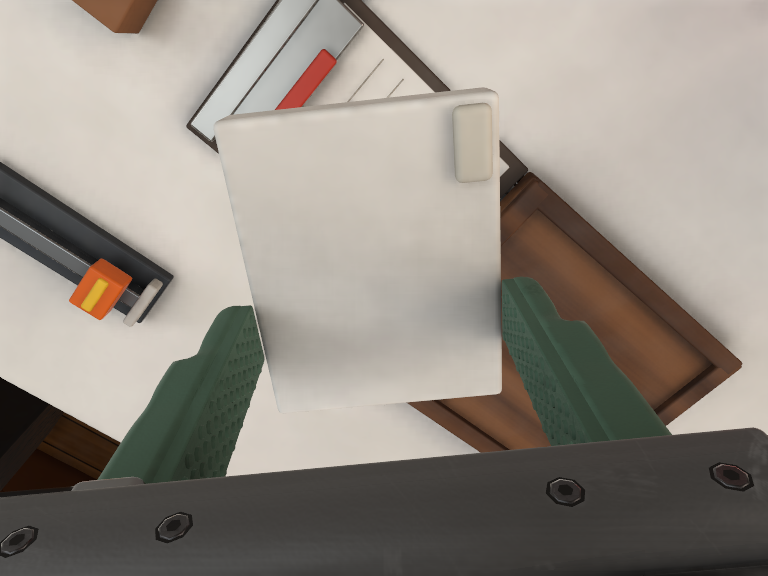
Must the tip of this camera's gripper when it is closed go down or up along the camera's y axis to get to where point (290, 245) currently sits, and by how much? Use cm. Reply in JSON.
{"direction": "up", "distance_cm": 2.2}

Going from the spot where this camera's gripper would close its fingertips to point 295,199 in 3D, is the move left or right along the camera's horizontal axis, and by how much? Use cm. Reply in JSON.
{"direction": "left", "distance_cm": 2.3}

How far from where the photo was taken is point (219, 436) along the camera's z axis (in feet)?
0.398

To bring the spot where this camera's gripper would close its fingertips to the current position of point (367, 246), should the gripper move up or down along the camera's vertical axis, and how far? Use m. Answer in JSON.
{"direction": "up", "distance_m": 0.022}

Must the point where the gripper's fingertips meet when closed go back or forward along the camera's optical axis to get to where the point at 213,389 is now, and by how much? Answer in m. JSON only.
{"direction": "back", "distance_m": 0.042}

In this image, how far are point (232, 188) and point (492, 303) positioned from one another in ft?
0.269

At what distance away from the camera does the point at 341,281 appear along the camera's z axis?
0.514 feet

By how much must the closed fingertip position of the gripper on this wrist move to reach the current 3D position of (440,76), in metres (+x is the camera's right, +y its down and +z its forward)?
(0.039, -0.153, 0.195)

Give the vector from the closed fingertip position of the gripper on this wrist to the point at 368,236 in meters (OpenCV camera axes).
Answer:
(-0.003, -0.025, -0.013)

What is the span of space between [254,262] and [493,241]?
0.069 metres

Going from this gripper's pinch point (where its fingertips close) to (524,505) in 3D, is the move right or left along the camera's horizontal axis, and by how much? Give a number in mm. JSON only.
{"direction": "right", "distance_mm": 19}

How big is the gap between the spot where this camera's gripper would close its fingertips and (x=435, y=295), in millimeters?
19

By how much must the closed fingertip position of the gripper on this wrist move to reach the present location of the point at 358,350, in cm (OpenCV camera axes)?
(-0.7, 1.0, 0.3)

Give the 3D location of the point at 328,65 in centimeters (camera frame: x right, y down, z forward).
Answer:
(-3.5, -14.2, 33.8)

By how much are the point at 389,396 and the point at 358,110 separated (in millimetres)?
90

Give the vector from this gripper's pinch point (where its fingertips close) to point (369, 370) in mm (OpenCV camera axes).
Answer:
(-3, 16, 6)

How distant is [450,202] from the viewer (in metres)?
0.147

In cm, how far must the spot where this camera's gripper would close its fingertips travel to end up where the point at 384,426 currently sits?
34.0

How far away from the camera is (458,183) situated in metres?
0.145

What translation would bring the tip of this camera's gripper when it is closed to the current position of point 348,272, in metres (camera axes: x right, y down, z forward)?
(-0.009, -0.014, -0.008)
